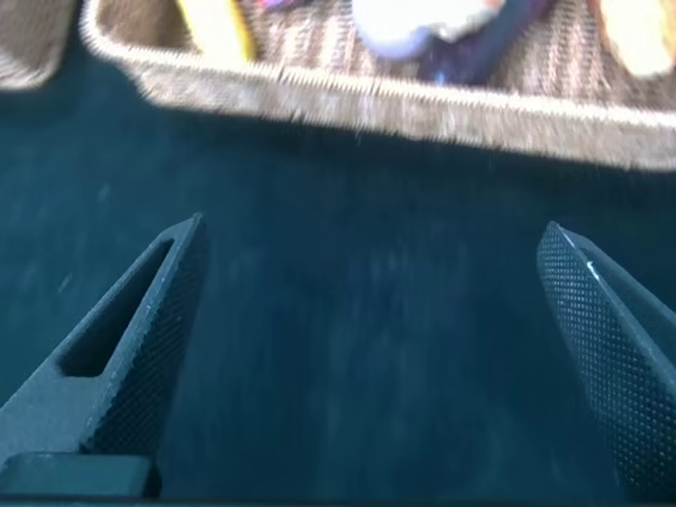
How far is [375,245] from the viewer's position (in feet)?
1.019

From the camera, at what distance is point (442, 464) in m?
0.288

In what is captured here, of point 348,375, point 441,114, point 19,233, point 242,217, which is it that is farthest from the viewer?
point 19,233

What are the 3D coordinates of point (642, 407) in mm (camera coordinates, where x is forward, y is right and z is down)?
(84, 56, 29)

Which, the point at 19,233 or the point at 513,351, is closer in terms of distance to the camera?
the point at 513,351

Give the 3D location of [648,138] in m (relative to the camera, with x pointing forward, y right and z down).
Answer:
(0.261, 0.179, -0.066)

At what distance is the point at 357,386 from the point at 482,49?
0.226 m

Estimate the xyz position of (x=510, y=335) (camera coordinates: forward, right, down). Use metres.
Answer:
(0.292, 0.110, 0.053)

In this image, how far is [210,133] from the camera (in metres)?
0.336

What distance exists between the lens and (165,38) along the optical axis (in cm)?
34.0

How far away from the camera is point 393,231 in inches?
12.21

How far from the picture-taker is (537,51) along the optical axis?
31.3cm

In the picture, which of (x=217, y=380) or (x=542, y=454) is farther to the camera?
(x=217, y=380)

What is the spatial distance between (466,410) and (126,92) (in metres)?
0.336

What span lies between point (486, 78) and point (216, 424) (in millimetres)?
290

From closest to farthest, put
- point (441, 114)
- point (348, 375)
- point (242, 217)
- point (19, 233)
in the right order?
point (441, 114) → point (348, 375) → point (242, 217) → point (19, 233)

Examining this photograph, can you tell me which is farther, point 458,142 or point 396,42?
point 458,142

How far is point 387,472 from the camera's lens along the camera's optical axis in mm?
292

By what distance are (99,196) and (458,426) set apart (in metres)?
0.302

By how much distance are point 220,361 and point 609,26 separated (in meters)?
0.325

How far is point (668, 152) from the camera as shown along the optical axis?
0.274 metres

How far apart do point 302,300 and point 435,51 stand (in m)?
0.181

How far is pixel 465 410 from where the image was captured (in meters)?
0.290
